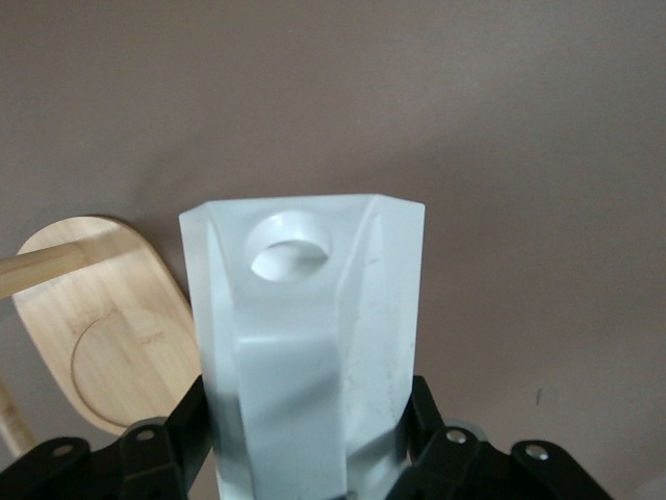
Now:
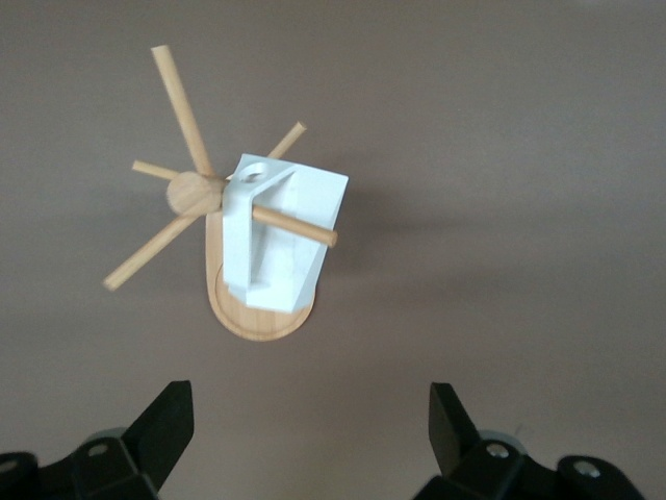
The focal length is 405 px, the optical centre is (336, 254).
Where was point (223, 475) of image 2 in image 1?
out of view
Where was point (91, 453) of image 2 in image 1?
on the gripper
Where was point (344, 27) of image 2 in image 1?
out of view
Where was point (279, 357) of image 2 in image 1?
hidden
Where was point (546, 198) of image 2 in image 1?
[458, 101]
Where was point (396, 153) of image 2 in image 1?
[235, 124]
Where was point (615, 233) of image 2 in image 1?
[564, 110]
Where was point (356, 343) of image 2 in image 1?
hidden
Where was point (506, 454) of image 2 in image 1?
on the gripper
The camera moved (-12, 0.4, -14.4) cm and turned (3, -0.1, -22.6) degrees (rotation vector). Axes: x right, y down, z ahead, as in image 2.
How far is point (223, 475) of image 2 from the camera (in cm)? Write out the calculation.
Match in image 1: out of view, so can't triangulate
Depth by eye ≈ 56.3 cm
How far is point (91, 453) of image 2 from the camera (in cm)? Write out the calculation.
Match in image 1: it moves with the camera, so can't triangulate
Depth by eye ≈ 10.2 cm
